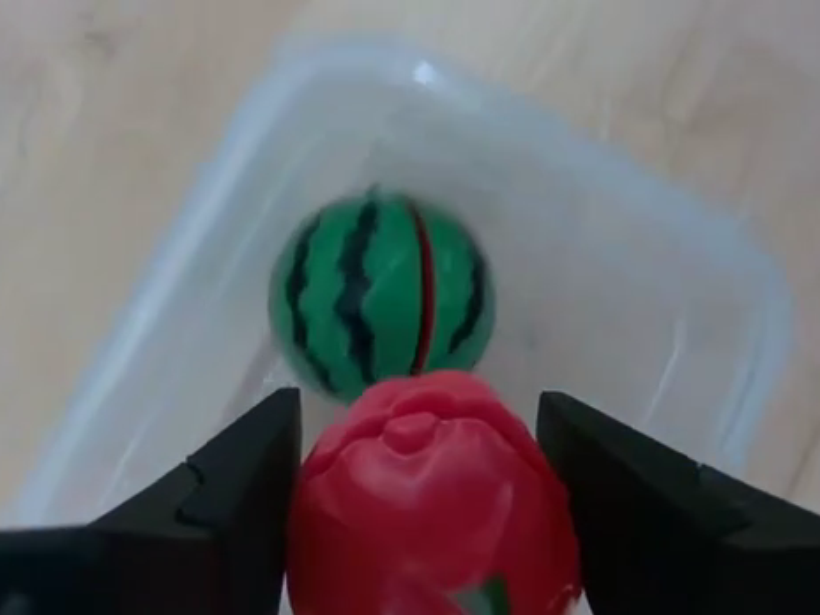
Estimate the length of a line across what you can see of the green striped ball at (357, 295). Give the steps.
Physical size ~ 5.7 cm
Edge pixels: (271, 319), (484, 261)
Size in pixels = sqrt((484 - 271)**2 + (319 - 261)**2) = 221 px
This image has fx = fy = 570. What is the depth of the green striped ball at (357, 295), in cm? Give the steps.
Depth = focal length * physical size / size in pixels = 570 * 5.7 / 221 = 14.7 cm
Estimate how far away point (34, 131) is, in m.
0.19
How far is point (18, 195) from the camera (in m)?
0.19
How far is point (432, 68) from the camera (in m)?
0.20
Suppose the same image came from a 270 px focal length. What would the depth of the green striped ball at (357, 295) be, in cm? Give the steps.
Depth = focal length * physical size / size in pixels = 270 * 5.7 / 221 = 7.0 cm
